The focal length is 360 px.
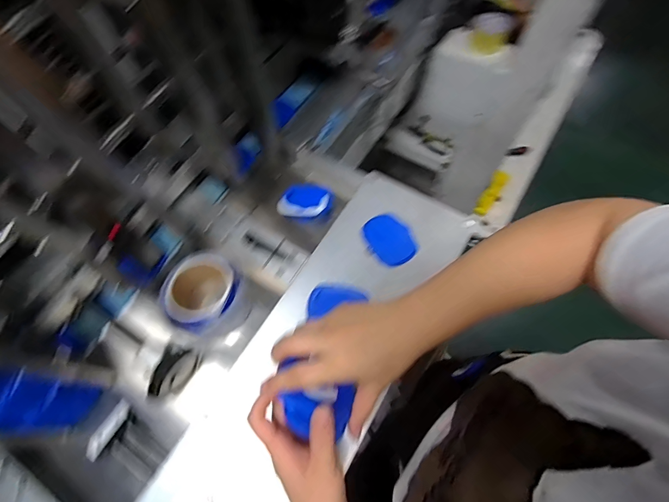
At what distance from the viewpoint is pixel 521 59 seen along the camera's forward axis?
82.8 centimetres

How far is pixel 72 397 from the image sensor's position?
44.4cm

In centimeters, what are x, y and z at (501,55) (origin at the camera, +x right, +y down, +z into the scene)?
(39.0, -45.5, 83.6)

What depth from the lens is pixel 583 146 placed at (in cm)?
175.5

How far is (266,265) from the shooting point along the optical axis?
506 millimetres

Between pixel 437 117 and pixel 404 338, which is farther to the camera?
pixel 437 117

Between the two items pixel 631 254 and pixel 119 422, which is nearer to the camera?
pixel 631 254

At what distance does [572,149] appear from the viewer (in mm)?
1776

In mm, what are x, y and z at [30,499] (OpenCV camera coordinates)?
(-336, 275, 397)

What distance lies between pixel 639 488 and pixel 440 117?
101.4 centimetres

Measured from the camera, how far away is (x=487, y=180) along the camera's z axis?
1.166 metres

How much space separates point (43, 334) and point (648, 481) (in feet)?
1.886

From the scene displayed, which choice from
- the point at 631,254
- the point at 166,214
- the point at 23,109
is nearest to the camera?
the point at 631,254

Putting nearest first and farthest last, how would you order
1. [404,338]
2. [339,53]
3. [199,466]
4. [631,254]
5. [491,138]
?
1. [631,254]
2. [404,338]
3. [199,466]
4. [339,53]
5. [491,138]

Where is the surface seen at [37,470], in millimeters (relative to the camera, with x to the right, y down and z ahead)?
(-341, 251, 412)

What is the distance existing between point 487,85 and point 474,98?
0.174 ft

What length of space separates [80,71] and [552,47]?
889 millimetres

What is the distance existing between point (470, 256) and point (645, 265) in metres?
0.125

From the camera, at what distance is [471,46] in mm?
850

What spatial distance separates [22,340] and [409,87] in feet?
3.089

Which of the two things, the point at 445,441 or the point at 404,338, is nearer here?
the point at 445,441

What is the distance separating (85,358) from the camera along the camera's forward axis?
0.465 metres

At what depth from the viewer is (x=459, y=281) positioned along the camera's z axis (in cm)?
34.0
